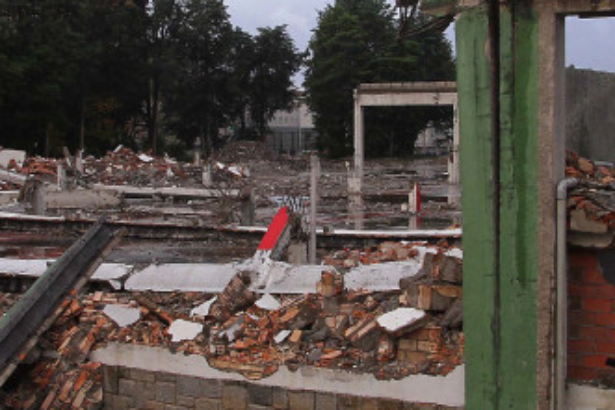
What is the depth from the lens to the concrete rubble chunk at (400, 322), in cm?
703.9
